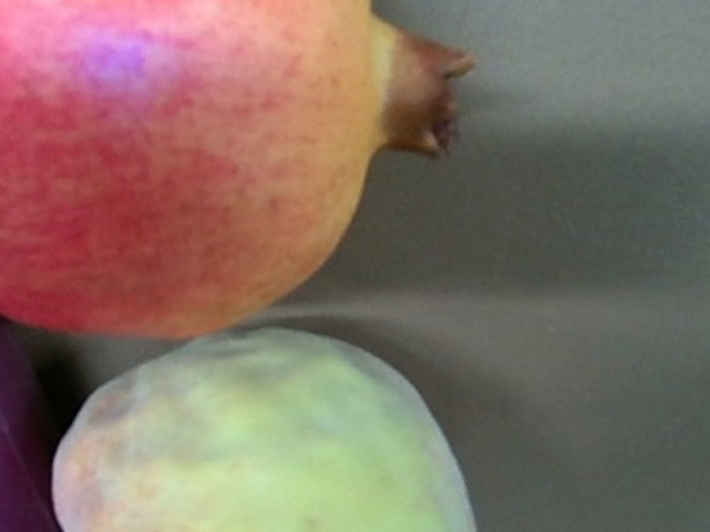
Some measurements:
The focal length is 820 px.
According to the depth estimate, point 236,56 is 3.4 in from the camera.
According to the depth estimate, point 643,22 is 6.0 in from the camera.
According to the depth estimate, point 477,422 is 6.8 in from the camera.
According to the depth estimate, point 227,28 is 3.4 in from the camera.
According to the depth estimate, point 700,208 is 6.4 in from the camera.
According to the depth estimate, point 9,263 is 3.7 in from the camera.
